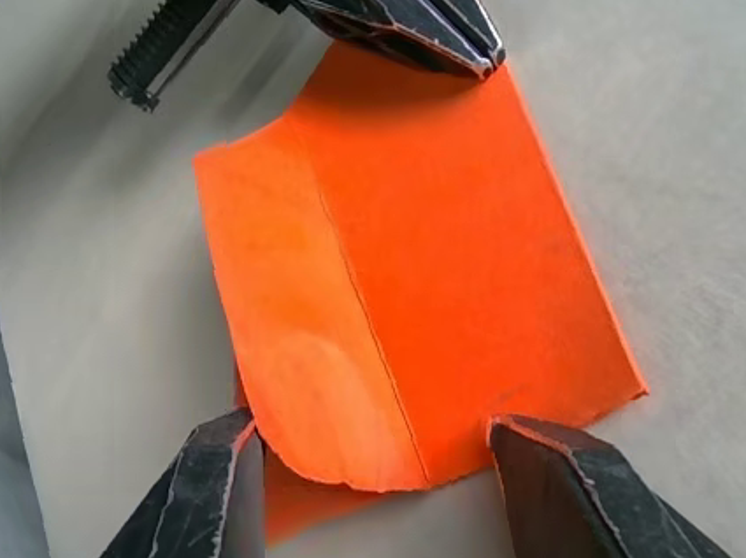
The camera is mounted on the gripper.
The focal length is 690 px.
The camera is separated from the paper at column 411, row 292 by 12 cm.
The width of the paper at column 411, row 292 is 6 cm.
